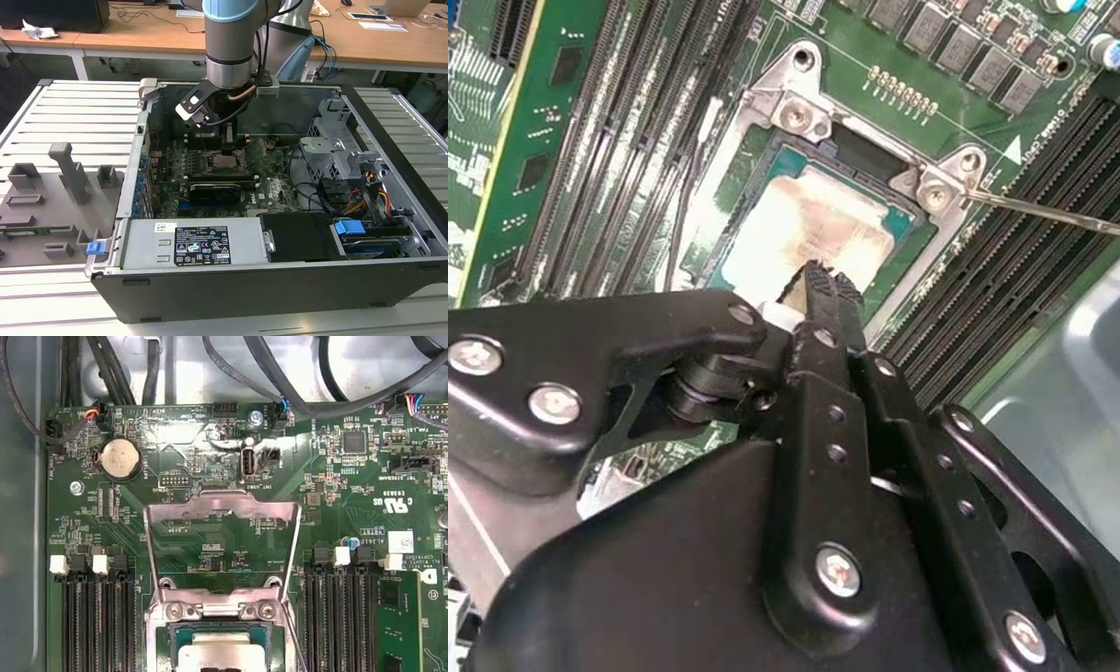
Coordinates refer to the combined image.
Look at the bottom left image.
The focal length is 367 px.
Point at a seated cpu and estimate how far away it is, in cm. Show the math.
Position in the image: (221, 652)
Opposite edges: (175, 668), (266, 667)
Size in the image = √((266 − 175)² + (668 − 667)²) = 91 px
Physical size ≈ 4.4 cm
Depth = focal length × physical size ÷ size in the image = 367 × 4.4 ÷ 91 = 17.7 cm
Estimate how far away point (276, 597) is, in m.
0.183
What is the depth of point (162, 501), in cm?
18.8
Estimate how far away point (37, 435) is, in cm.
17.0
